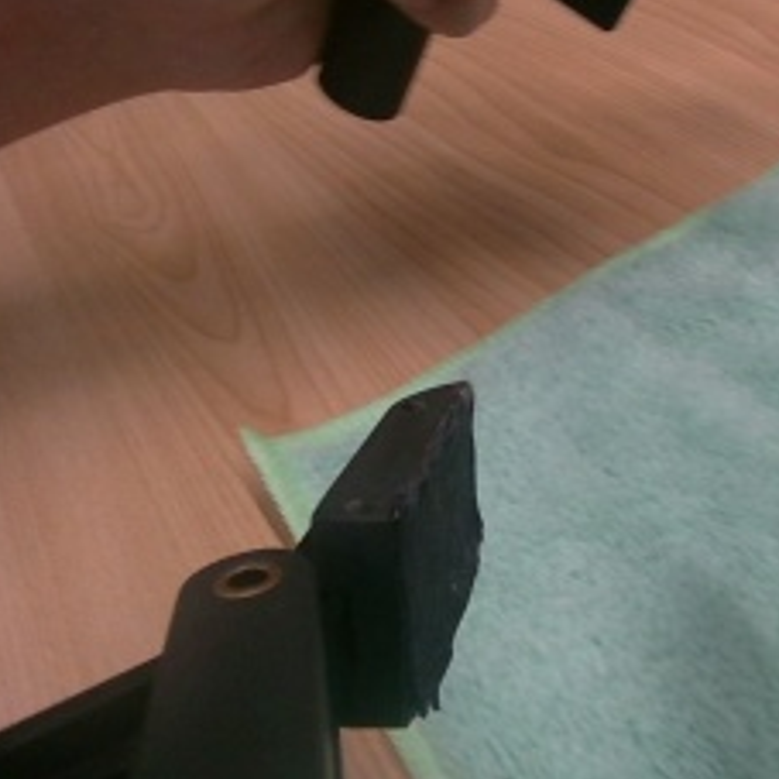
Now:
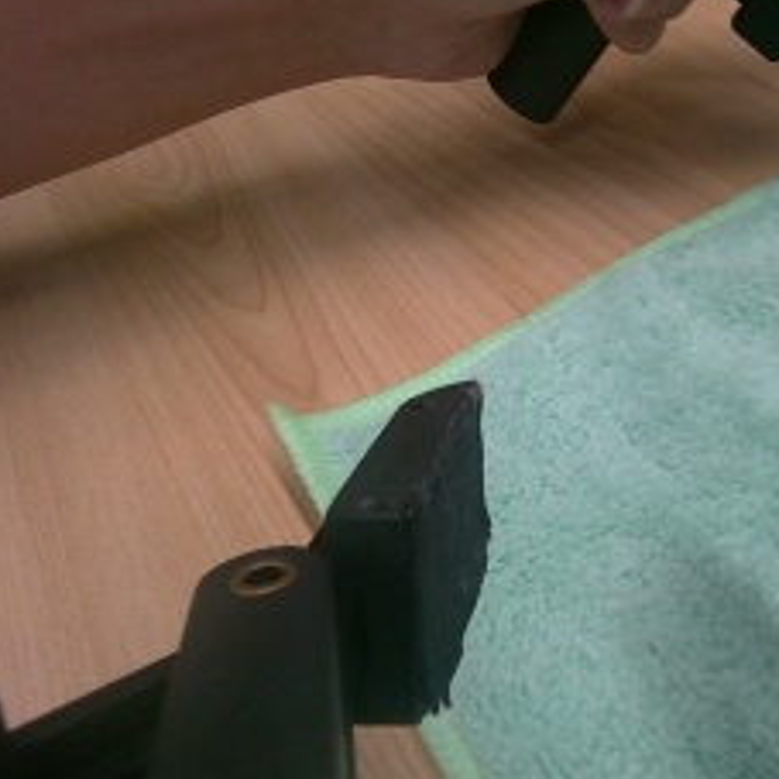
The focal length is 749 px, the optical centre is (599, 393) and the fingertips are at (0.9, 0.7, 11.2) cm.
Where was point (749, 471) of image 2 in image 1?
[688, 476]
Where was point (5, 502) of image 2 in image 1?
out of view
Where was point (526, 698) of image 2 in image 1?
[480, 691]
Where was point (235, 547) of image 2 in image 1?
[214, 558]
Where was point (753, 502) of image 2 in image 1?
[692, 504]
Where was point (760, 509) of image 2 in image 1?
[698, 510]
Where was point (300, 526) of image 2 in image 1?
[272, 542]
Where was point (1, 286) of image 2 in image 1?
out of view
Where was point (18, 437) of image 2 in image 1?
[4, 467]
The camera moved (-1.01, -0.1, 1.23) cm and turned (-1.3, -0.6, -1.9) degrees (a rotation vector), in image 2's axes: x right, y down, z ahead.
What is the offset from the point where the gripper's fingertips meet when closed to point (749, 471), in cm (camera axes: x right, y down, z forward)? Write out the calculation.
Same point in image 1: (688, 476)
Lens distortion: small
With the camera's turn undone = (688, 476) rotated by (1.3, 0.6, 1.9) degrees = (693, 462)
Shift in x = 693 - 749 = -56 px
Pixels from centre = 693 - 599 = 94 px
Depth = (focal length · move right - pixels from centre · move ahead) / shift = (749 · (-1.01) - 94 · 1.23) / (-56) = (-756.49 - 115.62) / (-56) = -872.11 / (-56) = 15.6 cm
Right of the camera = (x - centre x) · depth / focal length = (749 - 599) · 15.6 / 749 = 3.1 cm
Down from the camera = (y - centre y) · depth / focal length = (471 - 393) · 15.6 / 749 = 1.6 cm
From the fingertips = (right, down, depth) - fingertips = (3.1, 1.6, 15.6) - (0.9, 0.7, 11.2) = (2.2, 0.9, 4.4) cm
If I closed now, would that point be between the fingertips? no
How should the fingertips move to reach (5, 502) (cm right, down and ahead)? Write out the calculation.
Same point in image 1: out of view, so can't triangulate
Depth ≈ 17.2 cm
Right of the camera ≈ -13.8 cm
Down from the camera ≈ 2.5 cm
From the fingertips = (right, down, depth) - fingertips = (-13.8, 2.5, 17.2) - (0.9, 0.7, 11.2) = (-14.7, 1.8, 6.0) cm
If I closed now, would that point be between the fingertips? no
